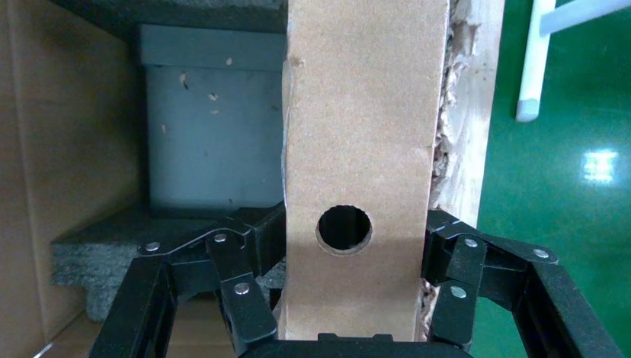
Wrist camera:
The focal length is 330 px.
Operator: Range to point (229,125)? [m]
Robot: It's about 0.39 metres away.
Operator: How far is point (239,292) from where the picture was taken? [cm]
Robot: Roughly 9 centimetres from the viewpoint.
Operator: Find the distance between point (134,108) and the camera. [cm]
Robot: It's roughly 43 centimetres from the lens.
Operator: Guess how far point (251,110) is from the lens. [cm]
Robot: Its depth is about 39 centimetres.
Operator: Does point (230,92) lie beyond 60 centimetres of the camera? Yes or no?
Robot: no
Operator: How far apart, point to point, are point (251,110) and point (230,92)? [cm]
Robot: The distance is about 3 centimetres.
